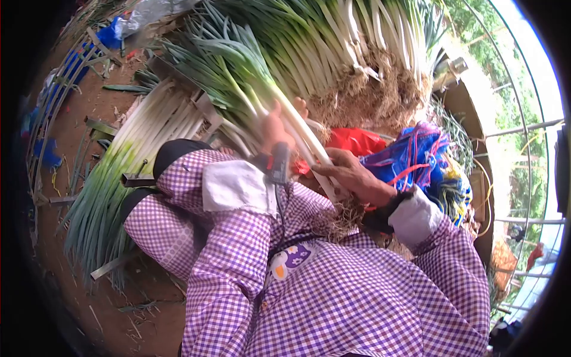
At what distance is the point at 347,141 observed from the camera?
0.80 m

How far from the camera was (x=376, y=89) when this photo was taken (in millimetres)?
557

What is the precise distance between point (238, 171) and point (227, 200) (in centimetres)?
4.8

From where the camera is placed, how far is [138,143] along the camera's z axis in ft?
1.55

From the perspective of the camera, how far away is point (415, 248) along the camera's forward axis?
0.29 meters

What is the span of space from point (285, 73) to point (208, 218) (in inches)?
24.41

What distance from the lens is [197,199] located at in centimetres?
28.3

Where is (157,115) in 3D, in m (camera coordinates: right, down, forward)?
(-0.461, -0.195, 0.487)

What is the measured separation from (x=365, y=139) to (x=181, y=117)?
2.521ft

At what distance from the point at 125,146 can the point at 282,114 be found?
1.936 feet

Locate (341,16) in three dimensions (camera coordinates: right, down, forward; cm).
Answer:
(19.0, -58.1, 47.7)

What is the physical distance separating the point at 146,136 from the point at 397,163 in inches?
35.86

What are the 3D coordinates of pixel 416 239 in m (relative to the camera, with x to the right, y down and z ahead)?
(0.242, 0.130, 0.274)

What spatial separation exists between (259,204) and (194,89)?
480mm

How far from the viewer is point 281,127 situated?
37.4 centimetres

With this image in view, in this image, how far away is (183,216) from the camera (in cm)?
30.7

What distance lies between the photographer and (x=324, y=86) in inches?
24.00

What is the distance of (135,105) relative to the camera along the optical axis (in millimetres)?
620
